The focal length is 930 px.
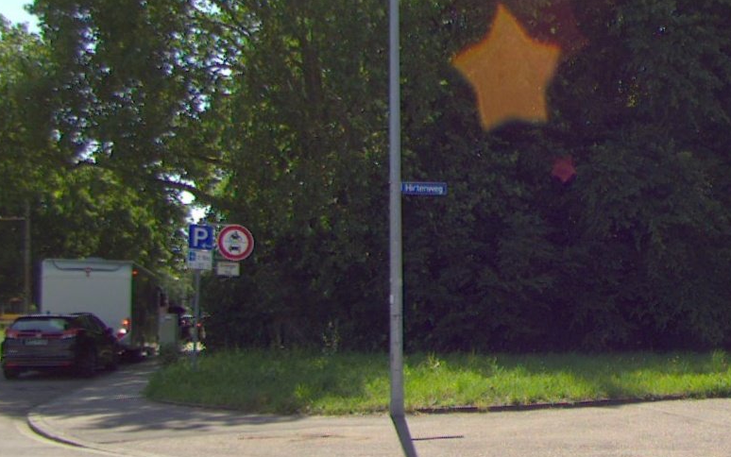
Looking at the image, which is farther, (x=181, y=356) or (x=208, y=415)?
(x=181, y=356)

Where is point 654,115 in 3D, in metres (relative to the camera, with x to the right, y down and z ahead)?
(8.94, -3.45, 28.23)

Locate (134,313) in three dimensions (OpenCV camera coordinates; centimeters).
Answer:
(-733, 274, 3309)

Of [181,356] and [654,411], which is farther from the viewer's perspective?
[181,356]

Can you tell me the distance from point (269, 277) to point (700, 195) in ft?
40.4

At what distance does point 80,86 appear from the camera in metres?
29.4

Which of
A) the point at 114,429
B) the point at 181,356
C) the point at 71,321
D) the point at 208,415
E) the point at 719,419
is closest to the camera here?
the point at 719,419

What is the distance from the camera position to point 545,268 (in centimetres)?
2474

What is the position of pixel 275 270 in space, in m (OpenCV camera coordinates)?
(-2.45, 1.20, 27.92)

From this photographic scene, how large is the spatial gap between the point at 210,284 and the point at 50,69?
22.8ft

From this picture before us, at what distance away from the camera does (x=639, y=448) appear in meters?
9.62

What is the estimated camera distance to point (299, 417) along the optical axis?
1207 centimetres

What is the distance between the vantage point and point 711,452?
9.35 meters

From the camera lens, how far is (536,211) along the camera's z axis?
84.7 feet

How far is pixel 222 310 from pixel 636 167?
12672 millimetres

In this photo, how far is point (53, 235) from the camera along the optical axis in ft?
242

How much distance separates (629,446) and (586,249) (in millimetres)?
14559

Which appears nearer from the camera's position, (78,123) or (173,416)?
(173,416)

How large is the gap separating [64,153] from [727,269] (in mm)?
20650

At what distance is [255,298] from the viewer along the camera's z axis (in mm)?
27358

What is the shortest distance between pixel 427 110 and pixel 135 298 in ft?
44.3

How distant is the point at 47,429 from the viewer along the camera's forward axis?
12.3 m

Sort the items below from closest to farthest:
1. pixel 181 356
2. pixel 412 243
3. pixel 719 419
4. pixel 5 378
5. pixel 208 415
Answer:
1. pixel 719 419
2. pixel 208 415
3. pixel 181 356
4. pixel 5 378
5. pixel 412 243
